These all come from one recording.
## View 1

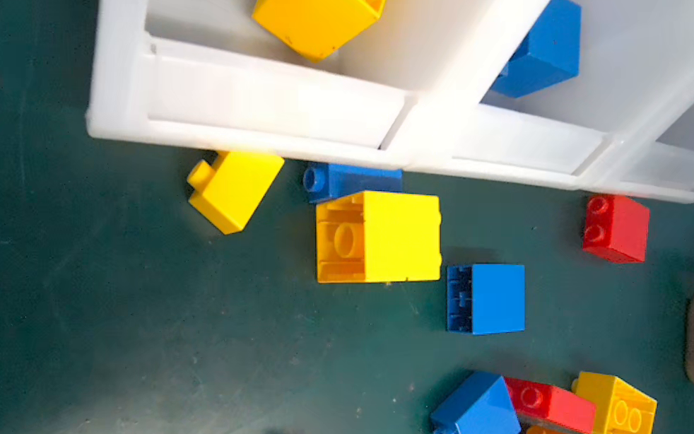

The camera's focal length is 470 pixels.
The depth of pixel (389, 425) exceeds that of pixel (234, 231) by 5 cm.
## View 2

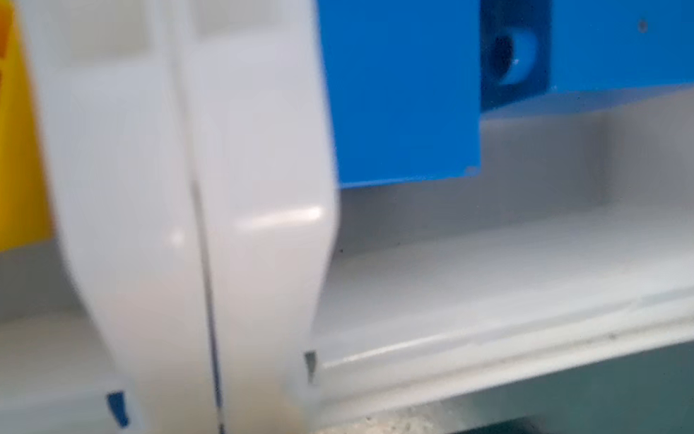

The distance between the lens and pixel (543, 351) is 10 cm.
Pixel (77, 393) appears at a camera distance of 7 cm.
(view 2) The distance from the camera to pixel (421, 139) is 9 cm.
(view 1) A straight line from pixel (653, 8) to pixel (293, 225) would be 18 cm long.
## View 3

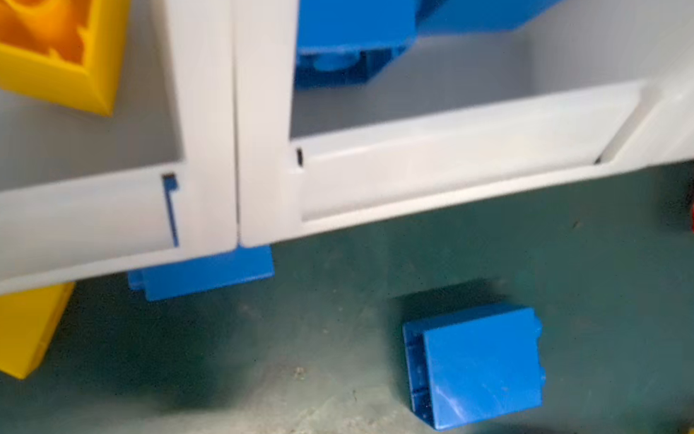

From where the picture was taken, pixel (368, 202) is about 13 cm away.
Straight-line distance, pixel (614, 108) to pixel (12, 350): 17 cm.
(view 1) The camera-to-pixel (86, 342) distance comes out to 14 cm.
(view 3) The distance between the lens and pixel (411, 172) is 13 cm.
